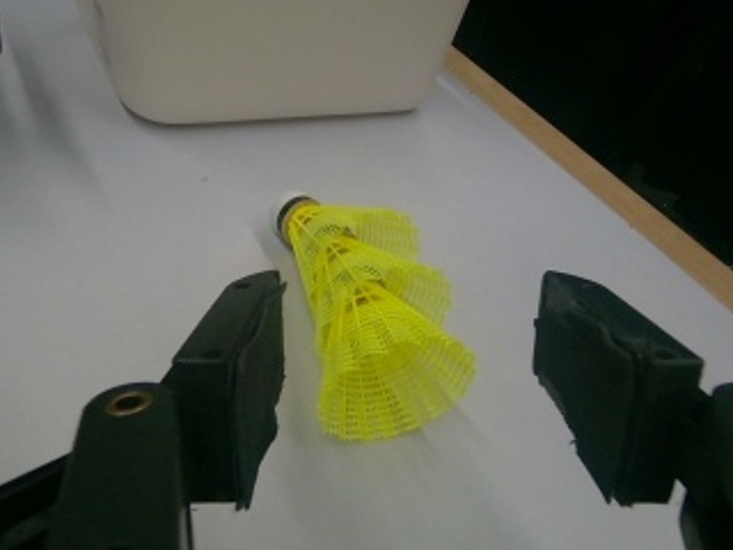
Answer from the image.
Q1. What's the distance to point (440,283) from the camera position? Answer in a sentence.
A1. The camera depth at point (440,283) is 21.9 centimeters.

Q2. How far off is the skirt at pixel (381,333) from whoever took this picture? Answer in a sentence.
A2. Seen from the camera, the skirt at pixel (381,333) lies at a depth of 19.2 centimeters.

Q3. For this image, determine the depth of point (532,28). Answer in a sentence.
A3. Looking through the camera, point (532,28) is about 133.4 centimeters away.

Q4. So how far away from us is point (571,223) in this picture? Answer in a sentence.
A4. The camera sees point (571,223) at a depth of 36.7 centimeters.

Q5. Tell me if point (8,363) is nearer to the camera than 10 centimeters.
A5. No

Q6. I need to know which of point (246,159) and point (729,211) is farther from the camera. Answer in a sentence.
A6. From the camera's viewpoint, the farther of point (246,159) and point (729,211) is point (729,211).

